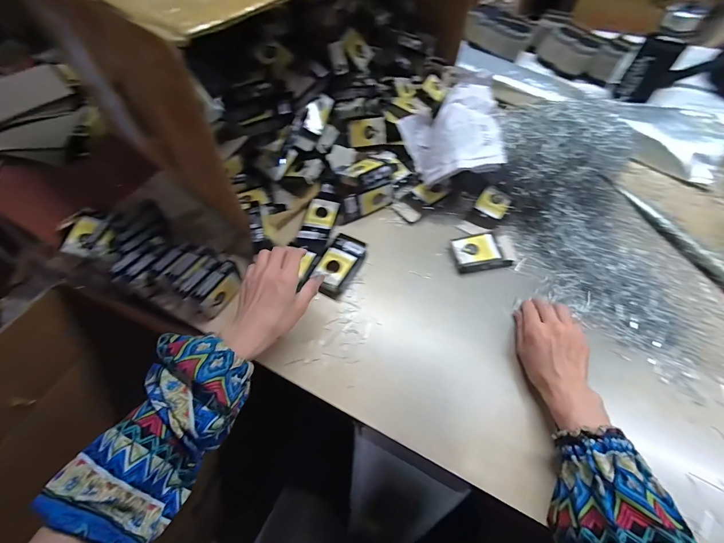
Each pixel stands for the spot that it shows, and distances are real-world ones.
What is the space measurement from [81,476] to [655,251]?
80.1 cm

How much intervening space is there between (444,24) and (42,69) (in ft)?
3.446

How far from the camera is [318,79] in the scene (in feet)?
1.771

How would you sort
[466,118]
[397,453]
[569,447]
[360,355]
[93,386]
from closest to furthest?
[569,447] < [397,453] < [360,355] < [466,118] < [93,386]

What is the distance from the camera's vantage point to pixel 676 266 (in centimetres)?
52.1

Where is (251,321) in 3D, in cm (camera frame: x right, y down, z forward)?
(-12.4, 5.6, 37.1)

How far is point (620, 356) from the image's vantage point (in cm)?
45.2

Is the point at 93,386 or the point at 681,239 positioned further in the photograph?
the point at 93,386

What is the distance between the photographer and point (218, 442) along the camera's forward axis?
1.169 ft

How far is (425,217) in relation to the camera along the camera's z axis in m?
0.585

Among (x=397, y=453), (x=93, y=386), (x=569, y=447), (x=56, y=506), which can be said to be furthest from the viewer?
(x=93, y=386)

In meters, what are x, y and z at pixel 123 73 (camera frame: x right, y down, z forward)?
(-0.337, -0.280, 0.469)

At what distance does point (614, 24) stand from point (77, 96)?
8.411 ft

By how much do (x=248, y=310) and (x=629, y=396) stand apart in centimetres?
48.7

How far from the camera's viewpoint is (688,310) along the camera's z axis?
1.577 ft

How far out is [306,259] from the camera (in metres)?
0.519

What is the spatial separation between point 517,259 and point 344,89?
1.389 feet

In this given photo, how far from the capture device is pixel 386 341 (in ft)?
1.553

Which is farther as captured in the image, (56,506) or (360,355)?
(360,355)

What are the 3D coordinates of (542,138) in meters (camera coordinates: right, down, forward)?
(0.264, -0.194, 0.485)

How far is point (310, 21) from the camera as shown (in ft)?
1.894

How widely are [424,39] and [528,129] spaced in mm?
364

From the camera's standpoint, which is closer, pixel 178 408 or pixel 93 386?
pixel 178 408
